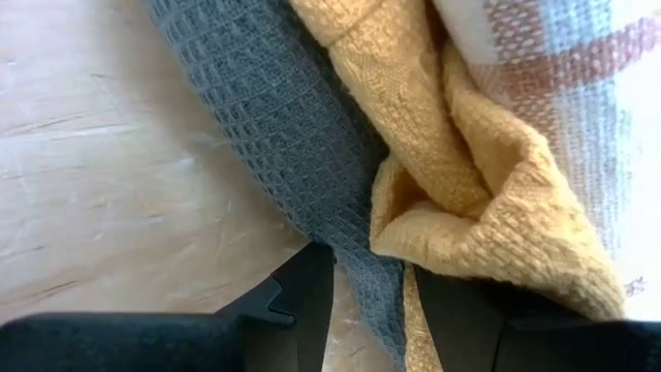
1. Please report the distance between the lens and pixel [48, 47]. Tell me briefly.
Along the camera's viewing axis, pixel [48, 47] is 7.7cm out.
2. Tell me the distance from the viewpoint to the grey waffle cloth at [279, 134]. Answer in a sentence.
As far as I can tell, the grey waffle cloth at [279, 134] is 9.0cm from the camera.
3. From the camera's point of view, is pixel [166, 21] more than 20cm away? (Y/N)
N
